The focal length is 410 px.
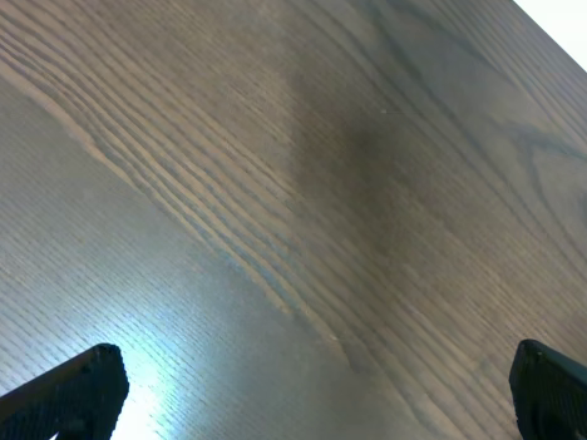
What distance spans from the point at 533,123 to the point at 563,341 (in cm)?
20.1

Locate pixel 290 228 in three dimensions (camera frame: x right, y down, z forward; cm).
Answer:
(-0.2, 0.7, 33.2)

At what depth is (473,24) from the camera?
36.6 cm

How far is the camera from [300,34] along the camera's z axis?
344 millimetres

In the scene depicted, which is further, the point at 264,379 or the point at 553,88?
the point at 553,88

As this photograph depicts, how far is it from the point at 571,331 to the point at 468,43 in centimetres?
27.9

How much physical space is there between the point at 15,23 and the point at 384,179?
31.3 cm

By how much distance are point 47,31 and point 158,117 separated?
0.106 metres

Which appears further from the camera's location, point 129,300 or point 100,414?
point 129,300

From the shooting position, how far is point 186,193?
0.323 meters

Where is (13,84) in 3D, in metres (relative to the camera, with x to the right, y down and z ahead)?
(-0.212, -0.102, 0.312)

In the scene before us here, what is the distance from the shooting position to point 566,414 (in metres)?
0.074

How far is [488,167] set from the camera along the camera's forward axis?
0.358 meters

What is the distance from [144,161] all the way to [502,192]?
1.005 ft

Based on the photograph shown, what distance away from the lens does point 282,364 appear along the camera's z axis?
0.323 metres

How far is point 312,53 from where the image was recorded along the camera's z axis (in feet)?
1.129

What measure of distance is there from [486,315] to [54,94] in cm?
39.5

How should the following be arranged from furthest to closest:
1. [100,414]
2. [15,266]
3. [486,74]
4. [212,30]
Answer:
1. [486,74]
2. [212,30]
3. [15,266]
4. [100,414]

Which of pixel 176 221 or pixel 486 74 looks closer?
pixel 176 221

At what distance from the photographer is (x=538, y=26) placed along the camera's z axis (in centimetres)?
37.3

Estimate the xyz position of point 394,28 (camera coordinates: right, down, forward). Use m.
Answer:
(0.089, -0.170, 0.356)

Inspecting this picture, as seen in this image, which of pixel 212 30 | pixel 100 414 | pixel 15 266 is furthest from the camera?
pixel 212 30

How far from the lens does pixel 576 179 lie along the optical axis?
36.9cm
